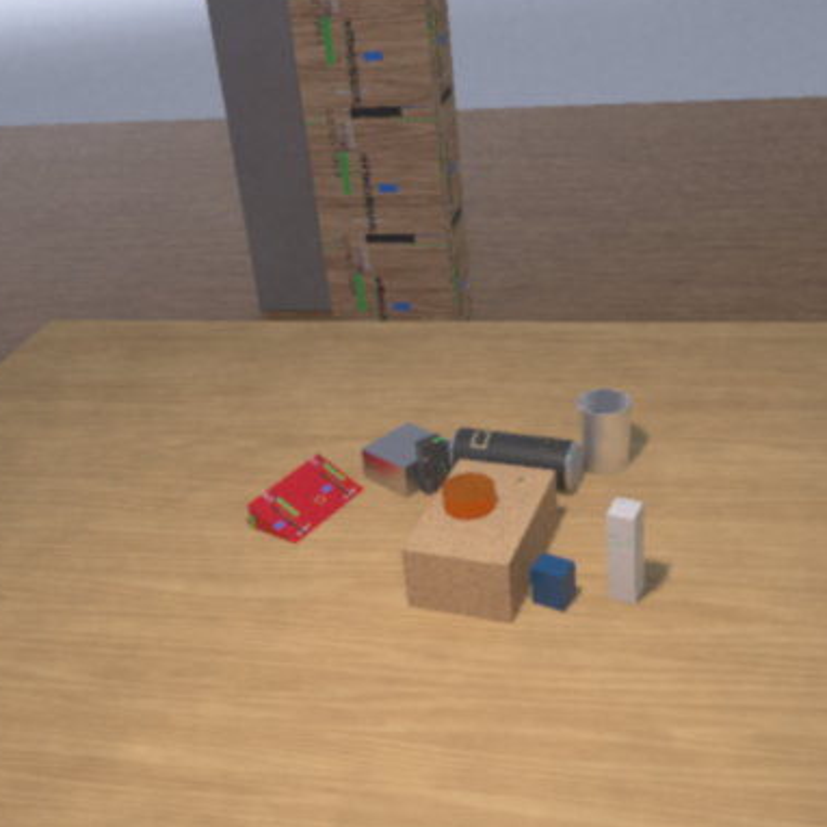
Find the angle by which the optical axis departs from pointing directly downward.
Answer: 61 degrees
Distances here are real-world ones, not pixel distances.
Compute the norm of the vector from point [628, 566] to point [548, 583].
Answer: 2.8 in
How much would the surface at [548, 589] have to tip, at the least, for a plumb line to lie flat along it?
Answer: 0 degrees
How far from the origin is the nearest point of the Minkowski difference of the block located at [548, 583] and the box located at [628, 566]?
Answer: 1.1 in
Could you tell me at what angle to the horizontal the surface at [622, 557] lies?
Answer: 90 degrees
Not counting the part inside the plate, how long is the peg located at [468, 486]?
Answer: 0.8 in
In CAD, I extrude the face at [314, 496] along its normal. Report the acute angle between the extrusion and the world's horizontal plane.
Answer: 64 degrees
